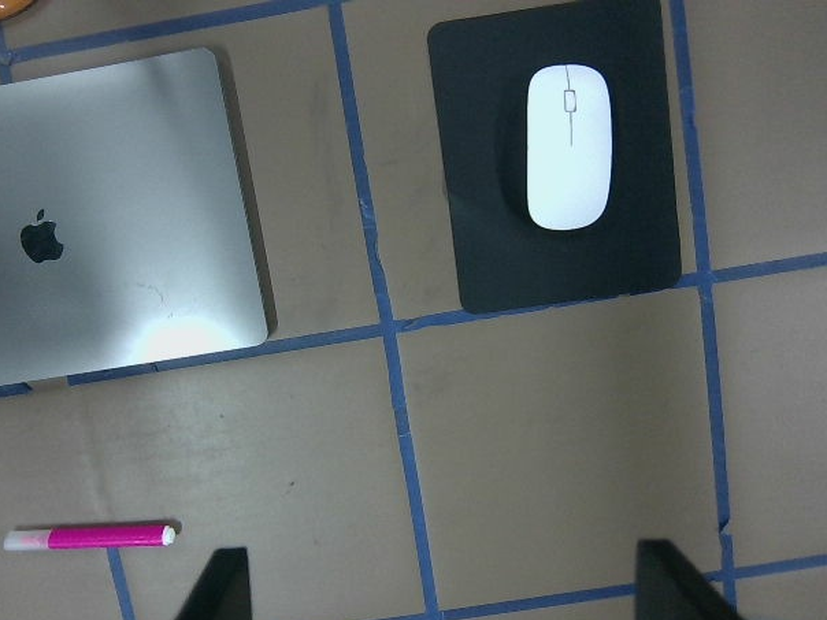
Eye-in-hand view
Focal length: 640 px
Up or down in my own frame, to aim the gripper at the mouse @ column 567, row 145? Up
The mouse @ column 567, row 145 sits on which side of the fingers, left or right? Right
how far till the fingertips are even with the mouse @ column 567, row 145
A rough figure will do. About 30 cm
